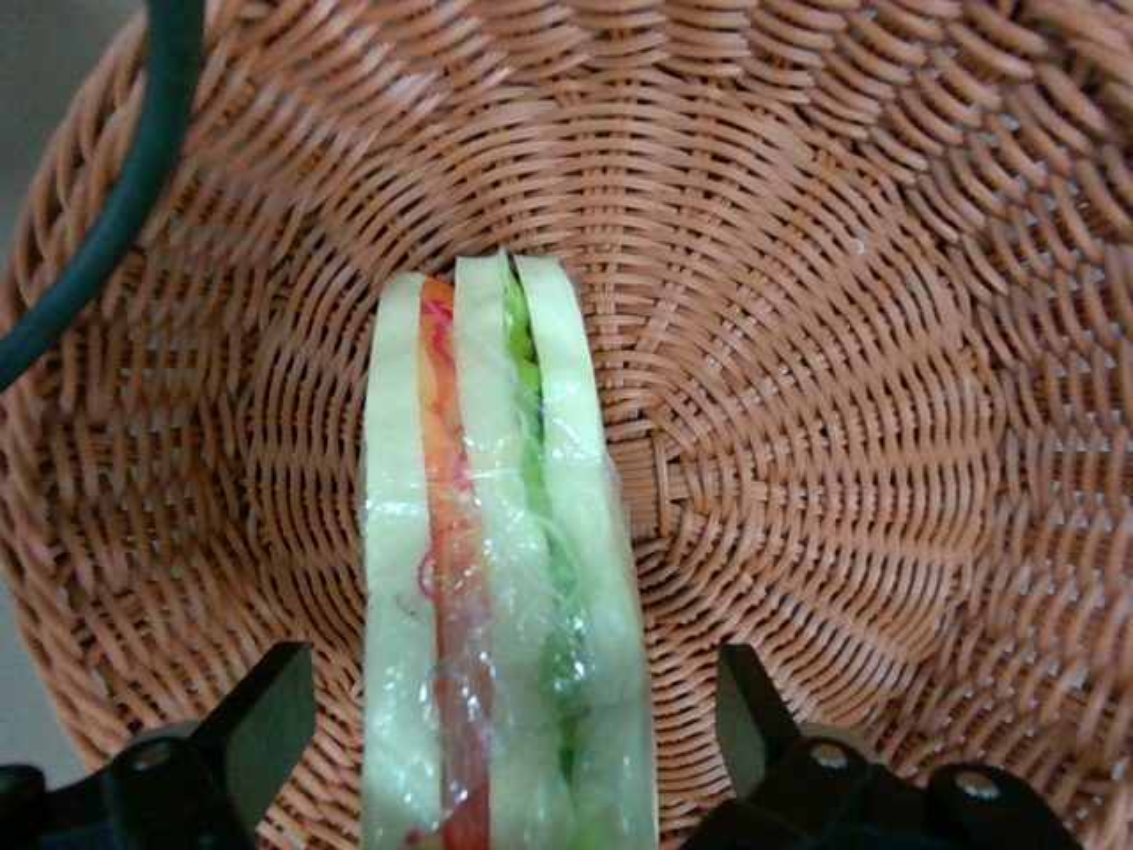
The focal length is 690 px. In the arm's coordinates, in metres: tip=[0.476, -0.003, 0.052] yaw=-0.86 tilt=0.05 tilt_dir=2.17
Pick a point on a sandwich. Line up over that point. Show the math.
Sandwich: pixel (505, 585)
Where the gripper would land: (520, 654)
Error right in the picture ≈ 0.002 m
Error up in the picture ≈ 0.031 m
Picture right, in the arm's axes = (cos(yaw), sin(yaw)) = (cos(-0.86), sin(-0.86)) = (0.652, -0.758)
Picture up, in the arm's axes = (-sin(yaw), cos(yaw)) = (0.758, 0.652)
Move = error right * picture right + error up * picture up = 0.002 * (0.652, -0.758) + 0.031 * (0.758, 0.652) = (0.025, 0.019) m
Goal = tip + move = (0.476, -0.003) + (0.025, 0.019) = (0.501, 0.016) m
Length of the move = sqrt(0.025^2 + 0.019^2) = 0.031 m
Lined up before the move (within 0.02 m)? 0.031 >= 0.02, so no
